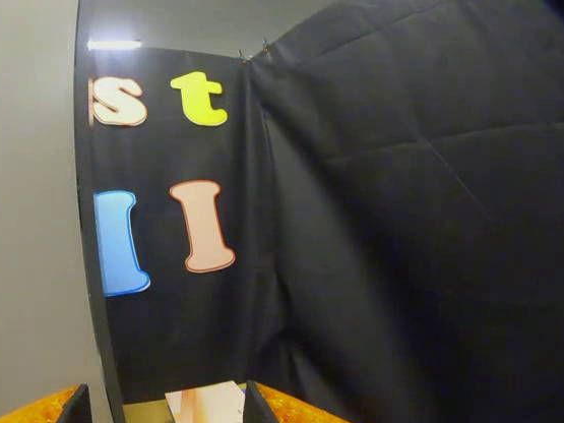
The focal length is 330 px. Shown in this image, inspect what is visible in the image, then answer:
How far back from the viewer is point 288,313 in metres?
1.017

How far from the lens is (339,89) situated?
0.898 m

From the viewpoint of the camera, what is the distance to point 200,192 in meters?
0.953

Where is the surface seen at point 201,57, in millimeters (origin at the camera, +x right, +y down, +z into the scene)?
(-255, -701, 1129)

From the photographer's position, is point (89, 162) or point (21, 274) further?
point (89, 162)

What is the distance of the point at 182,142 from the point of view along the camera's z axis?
0.956 metres

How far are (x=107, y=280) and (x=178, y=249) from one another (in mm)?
240

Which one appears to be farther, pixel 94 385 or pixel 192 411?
pixel 192 411

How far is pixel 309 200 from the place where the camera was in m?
1.004

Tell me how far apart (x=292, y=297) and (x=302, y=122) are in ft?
2.057

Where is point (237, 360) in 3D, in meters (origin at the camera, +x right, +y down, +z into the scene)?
(-0.117, 0.547, 0.947)

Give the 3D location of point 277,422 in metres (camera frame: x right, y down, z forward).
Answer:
(0.006, 0.089, 0.100)

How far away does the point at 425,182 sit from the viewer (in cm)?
72.2

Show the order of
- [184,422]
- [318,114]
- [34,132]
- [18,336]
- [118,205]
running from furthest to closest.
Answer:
[318,114]
[118,205]
[184,422]
[34,132]
[18,336]

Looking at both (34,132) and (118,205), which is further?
(118,205)

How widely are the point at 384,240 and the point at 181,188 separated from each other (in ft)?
1.938

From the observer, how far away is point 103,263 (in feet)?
2.155

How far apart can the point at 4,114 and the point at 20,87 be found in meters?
0.041

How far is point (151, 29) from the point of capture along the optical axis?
117.1 cm

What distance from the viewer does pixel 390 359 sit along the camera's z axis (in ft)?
2.455

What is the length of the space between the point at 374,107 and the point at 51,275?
0.842m

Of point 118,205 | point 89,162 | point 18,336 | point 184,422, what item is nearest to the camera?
point 18,336

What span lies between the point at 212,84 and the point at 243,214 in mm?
563
